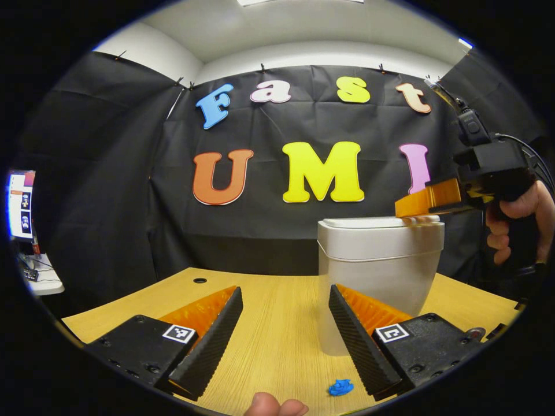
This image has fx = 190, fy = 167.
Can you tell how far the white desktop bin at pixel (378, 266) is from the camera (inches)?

7.5 in.

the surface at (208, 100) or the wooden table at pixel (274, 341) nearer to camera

The wooden table at pixel (274, 341).

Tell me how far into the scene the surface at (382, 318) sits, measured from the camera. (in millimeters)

84 mm.

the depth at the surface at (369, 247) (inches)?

7.6 in.

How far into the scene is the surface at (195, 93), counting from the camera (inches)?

34.2 in.

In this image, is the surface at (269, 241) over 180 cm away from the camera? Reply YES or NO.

NO.

